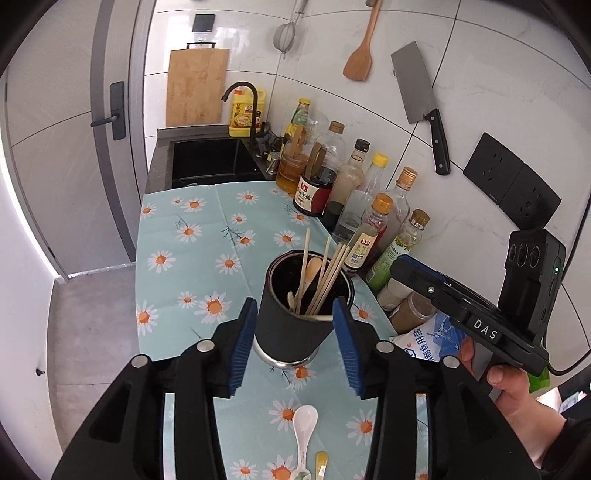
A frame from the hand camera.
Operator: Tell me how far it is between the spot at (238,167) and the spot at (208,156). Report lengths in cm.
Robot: 16.0
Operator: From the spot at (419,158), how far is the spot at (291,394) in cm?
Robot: 48.6
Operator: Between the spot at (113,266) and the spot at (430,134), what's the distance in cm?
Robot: 180.3
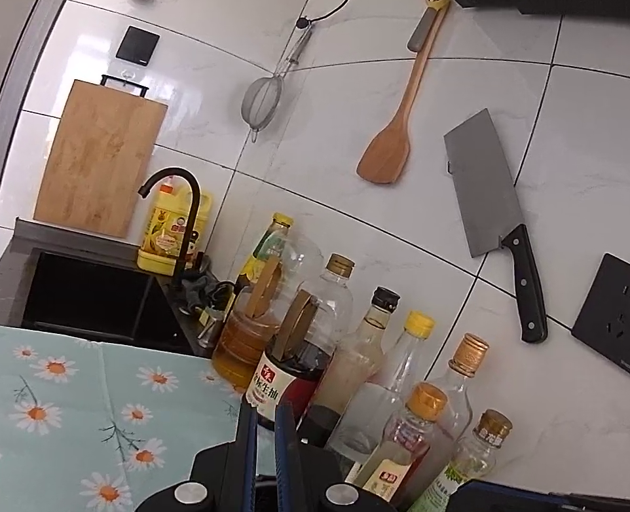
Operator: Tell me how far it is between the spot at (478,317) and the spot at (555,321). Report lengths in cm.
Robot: 9.7
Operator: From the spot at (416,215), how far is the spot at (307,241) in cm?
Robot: 24.6
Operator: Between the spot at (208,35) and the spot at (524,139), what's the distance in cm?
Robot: 84.0
